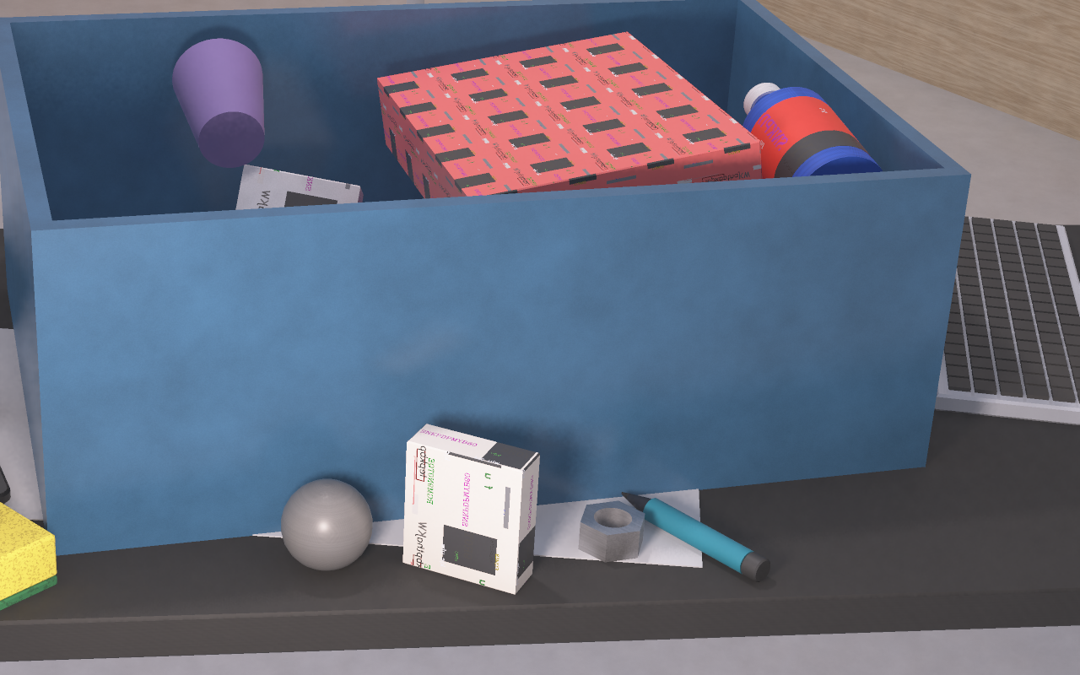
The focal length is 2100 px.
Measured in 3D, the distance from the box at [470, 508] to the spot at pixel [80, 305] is 0.26 meters.
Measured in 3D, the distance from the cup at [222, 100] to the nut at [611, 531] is 0.43 meters.
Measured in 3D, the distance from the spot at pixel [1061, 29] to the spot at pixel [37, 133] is 3.10 meters.
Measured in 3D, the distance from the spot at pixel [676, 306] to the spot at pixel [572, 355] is 0.07 meters.
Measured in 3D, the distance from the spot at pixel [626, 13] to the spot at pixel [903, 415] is 0.43 meters.
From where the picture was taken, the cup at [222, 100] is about 1.50 meters away.
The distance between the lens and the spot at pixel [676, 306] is 1.35 meters.
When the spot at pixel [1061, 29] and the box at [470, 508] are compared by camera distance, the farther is the spot at pixel [1061, 29].
